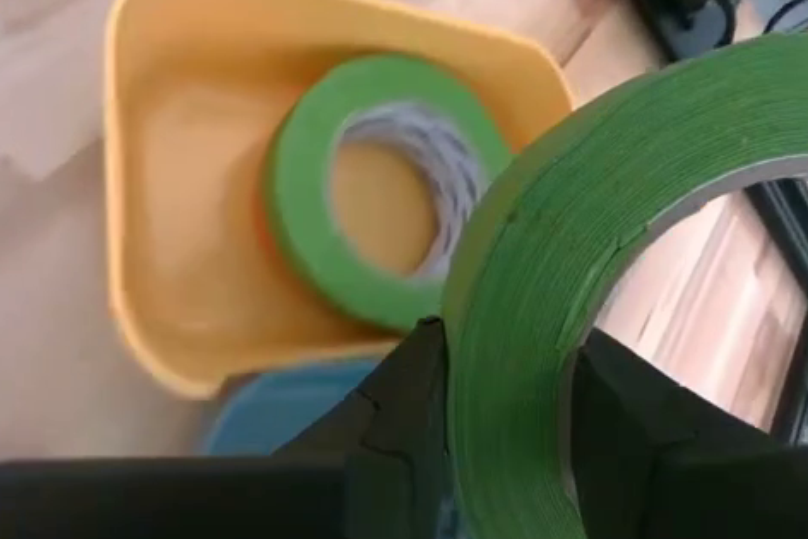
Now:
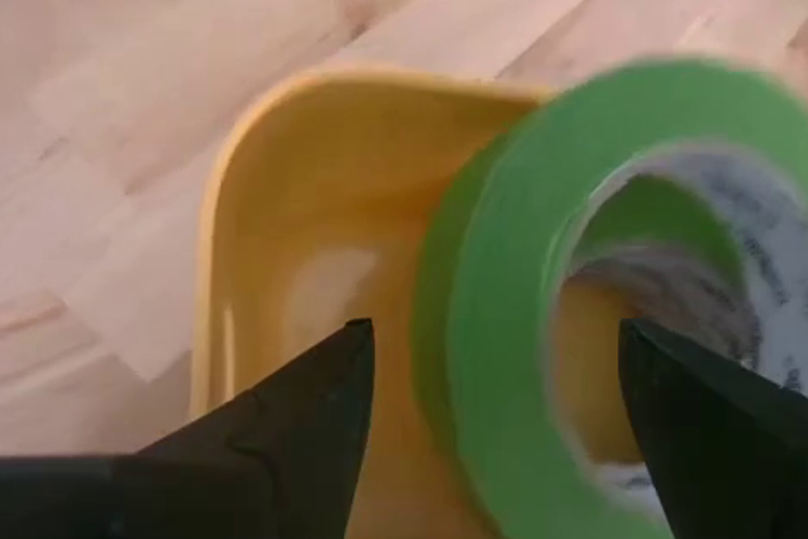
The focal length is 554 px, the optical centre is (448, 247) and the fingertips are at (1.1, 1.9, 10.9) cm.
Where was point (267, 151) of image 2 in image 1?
[149, 7]
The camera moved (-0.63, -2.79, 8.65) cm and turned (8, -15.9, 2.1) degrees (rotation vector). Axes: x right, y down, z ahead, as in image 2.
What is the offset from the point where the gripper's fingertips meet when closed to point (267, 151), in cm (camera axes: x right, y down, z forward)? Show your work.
Match in image 1: (149, 7)
Lens distortion: small
Corrected for the turn = (149, 7) rotated by (-8, 15.9, -2.1) degrees = (328, 120)
Parallax in x = 328 - 267 = 61 px
Pixels from centre = 328 - 448 = -120 px
Depth = (focal length * move right - pixels from centre * move ahead) / parallax = (554 * (-0.63) - (-120) * 8.65) / 61 = (-349.02 - (-1038)) / 61 = 688.98 / 61 = 11.3 cm
Right of the camera = (x - centre x) * depth / focal length = (267 - 448) * 11.3 / 554 = -3.7 cm
Down from the camera = (y - centre y) * depth / focal length = (151 - 247) * 11.3 / 554 = -2.0 cm
From the fingertips = (right, down, depth) - fingertips = (-3.7, -2.0, 11.3) - (1.1, 1.9, 10.9) = (-4.8, -3.9, 0.4) cm
Would the fingertips close on that exact spot? no
